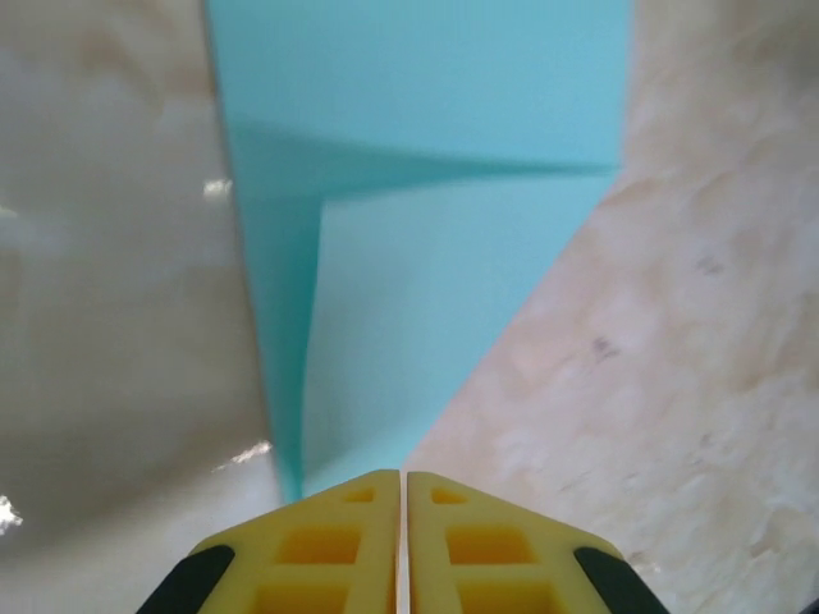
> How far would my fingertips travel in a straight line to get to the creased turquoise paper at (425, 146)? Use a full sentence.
The distance from the fingertips to the creased turquoise paper at (425, 146) is 7.2 centimeters.
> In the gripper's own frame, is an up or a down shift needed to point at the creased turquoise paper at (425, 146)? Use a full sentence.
For pointing at the creased turquoise paper at (425, 146), the required vertical shift in the tool frame is up.
